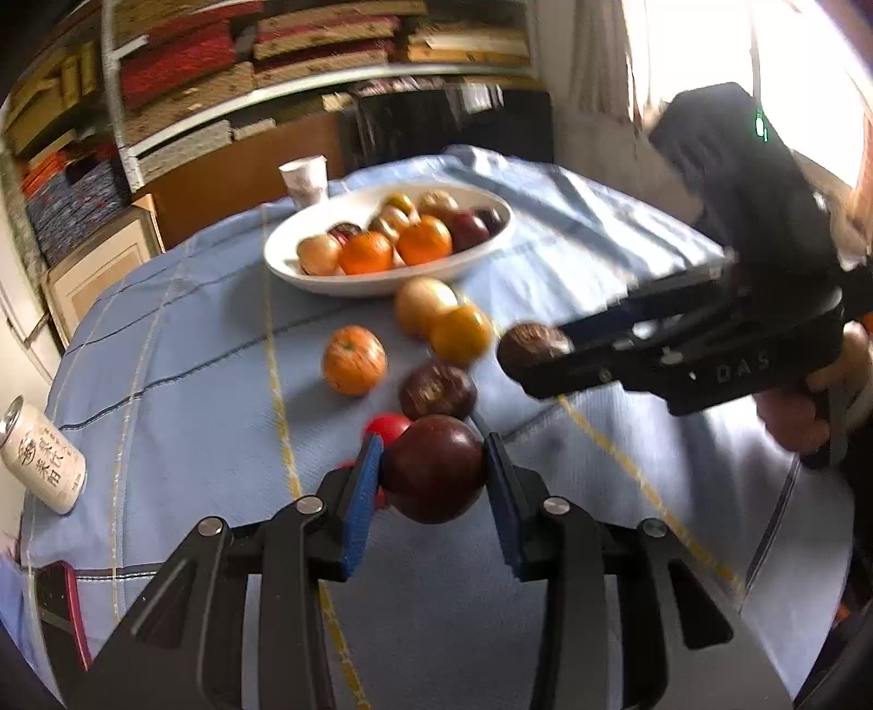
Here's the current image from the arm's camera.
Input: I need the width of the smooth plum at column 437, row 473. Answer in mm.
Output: I'd say 37 millimetres.
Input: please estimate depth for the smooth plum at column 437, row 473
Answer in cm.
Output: The smooth plum at column 437, row 473 sits about 10.6 centimetres away.
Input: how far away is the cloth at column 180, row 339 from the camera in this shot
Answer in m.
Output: I'd say 0.269 metres.
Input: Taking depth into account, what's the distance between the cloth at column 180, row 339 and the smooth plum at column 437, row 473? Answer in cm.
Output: It's about 30.8 centimetres.
